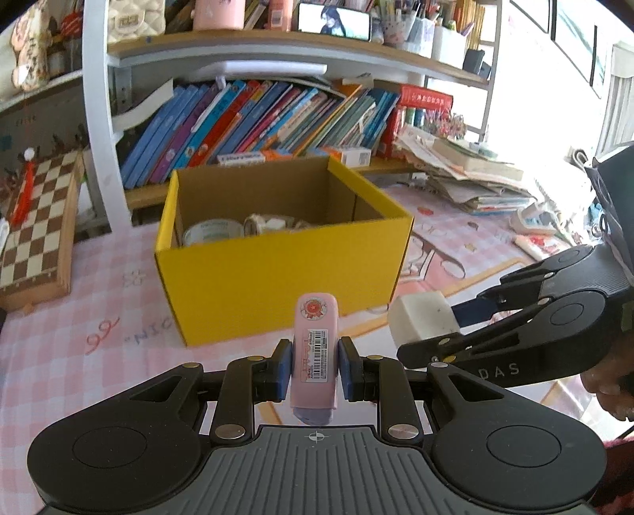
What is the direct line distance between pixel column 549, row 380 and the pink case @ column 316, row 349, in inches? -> I get 4.4 inches.
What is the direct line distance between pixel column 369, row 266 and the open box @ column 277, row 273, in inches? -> I get 3.8 inches.
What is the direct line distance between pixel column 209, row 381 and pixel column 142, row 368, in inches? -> I get 8.7 inches.
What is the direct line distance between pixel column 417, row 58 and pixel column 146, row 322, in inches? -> I get 27.7 inches.
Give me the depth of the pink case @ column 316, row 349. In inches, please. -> Around 5.6 inches.
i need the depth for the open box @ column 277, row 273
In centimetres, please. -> Estimated at 25.7 centimetres.
